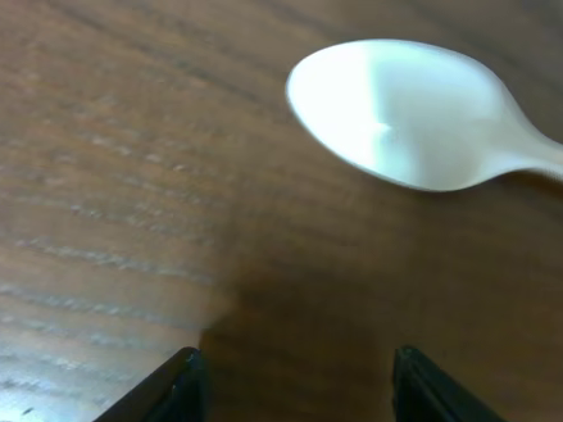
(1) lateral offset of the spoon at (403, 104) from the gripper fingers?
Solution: Approximately 25 mm right.
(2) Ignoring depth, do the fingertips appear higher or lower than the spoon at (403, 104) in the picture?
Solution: In the picture, the fingertips appear lower than the spoon at (403, 104).
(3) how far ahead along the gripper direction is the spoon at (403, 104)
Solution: Approx. 25 mm.
